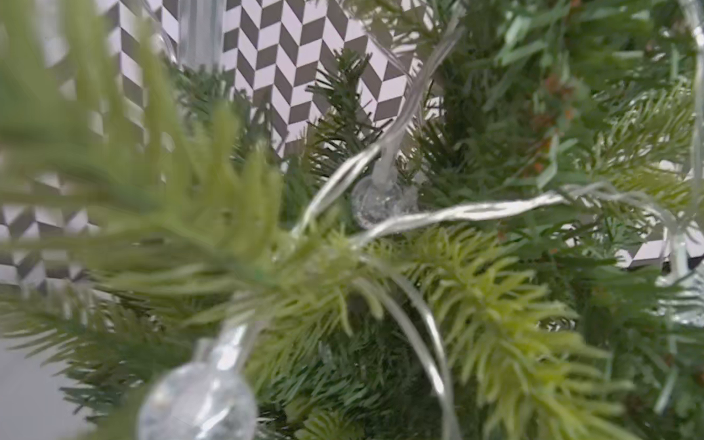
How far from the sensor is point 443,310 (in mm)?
97

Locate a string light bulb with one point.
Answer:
(195, 427)

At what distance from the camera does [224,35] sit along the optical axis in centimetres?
55.8

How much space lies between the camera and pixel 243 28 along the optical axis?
21.49 inches

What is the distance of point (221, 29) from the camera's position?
54.7cm

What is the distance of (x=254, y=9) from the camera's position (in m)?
0.533

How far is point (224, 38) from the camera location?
55.9 cm
